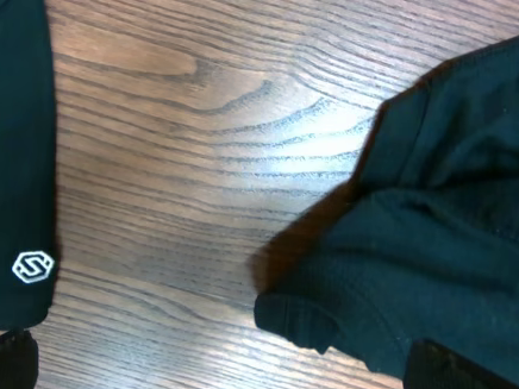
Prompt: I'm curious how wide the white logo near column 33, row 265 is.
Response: 0.7 in

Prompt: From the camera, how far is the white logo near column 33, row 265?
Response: 7.9 in

